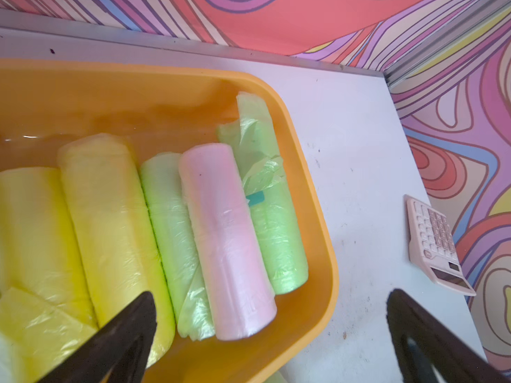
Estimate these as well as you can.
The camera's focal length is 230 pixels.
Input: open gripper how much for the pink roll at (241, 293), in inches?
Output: The physical width of the pink roll at (241, 293) comes out to 1.8 inches.
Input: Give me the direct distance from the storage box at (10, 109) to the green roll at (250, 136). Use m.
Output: The distance of the storage box at (10, 109) from the green roll at (250, 136) is about 0.178 metres.
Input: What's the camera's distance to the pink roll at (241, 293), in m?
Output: Measured from the camera, the pink roll at (241, 293) is 0.167 metres away.
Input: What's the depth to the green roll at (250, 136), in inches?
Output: The green roll at (250, 136) is at a depth of 8.2 inches.
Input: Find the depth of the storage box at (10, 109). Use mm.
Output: The storage box at (10, 109) lies at roughly 173 millimetres from the camera.
